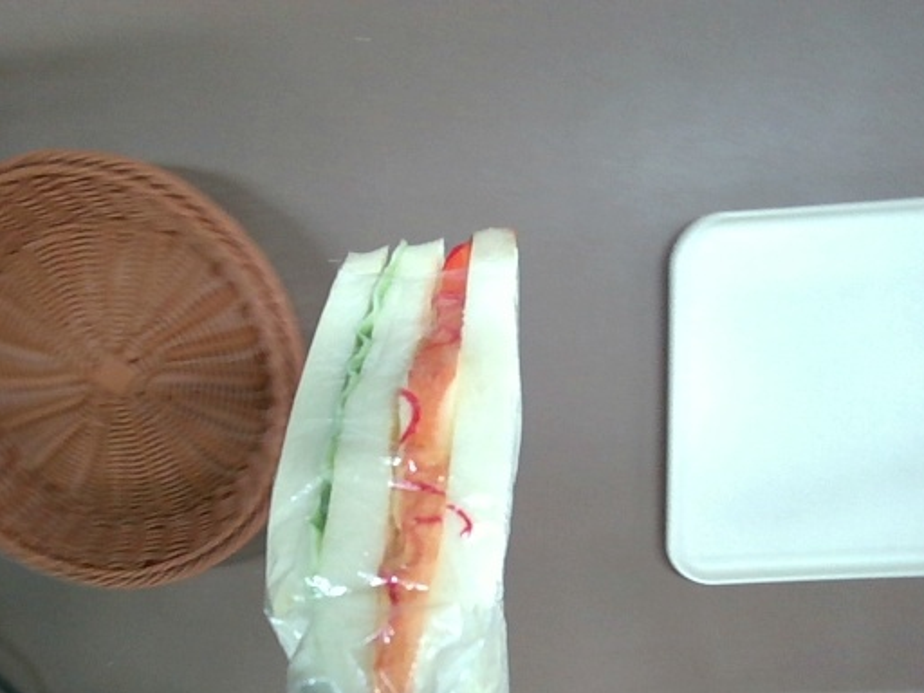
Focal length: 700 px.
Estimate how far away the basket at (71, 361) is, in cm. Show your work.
Actual span ≈ 28.7 cm
Opposite edges: (37, 564), (134, 160)
Apparent span = √((134 − 37)² + (564 − 160)²) = 415 px
Depth = focal length × actual span / apparent span = 700 × 28.7 / 415 = 48.4 cm
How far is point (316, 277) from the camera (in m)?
0.488
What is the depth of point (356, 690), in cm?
11.8
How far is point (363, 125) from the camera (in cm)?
46.1
